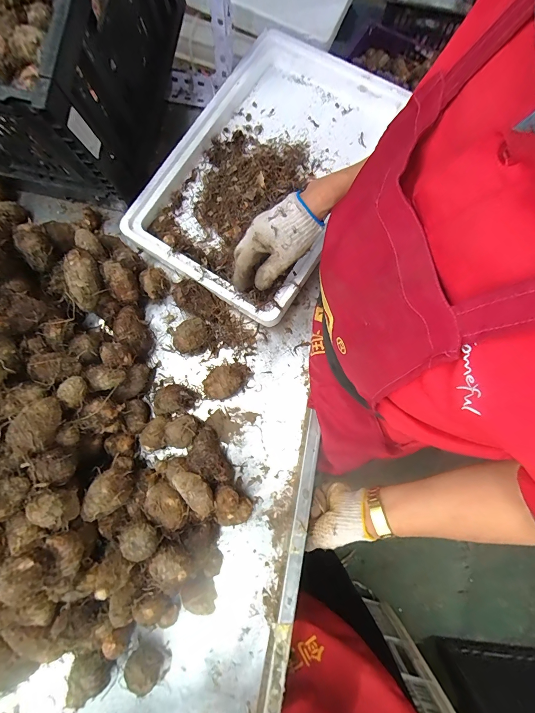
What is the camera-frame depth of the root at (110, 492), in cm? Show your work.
Edge pixels: (117, 470), (89, 522)
Physical size across the line of sight ≈ 7.7 cm
Apparent size = √((117 − 89)² + (522 − 470)²) = 59 px
Focal length ≈ 310 px
Distance from the camera = focal length × physical size / apparent size = 310 × 7.7 / 59 = 40.5 cm
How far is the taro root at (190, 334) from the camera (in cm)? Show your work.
Edge pixels: (172, 338), (213, 338)
Physical size across the line of sight ≈ 6.4 cm
Apparent size = 213 − 172 = 41 px
Distance from the camera = focal length × physical size / apparent size = 310 × 6.4 / 41 = 48.4 cm
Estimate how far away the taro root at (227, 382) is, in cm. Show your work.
Edge pixels: (202, 382), (247, 381)
Physical size across the line of sight ≈ 6.8 cm
Apparent size = √((247 − 202)² + (382 − 381)²) = 45 px
Distance from the camera = focal length × physical size / apparent size = 310 × 6.8 / 45 = 46.8 cm
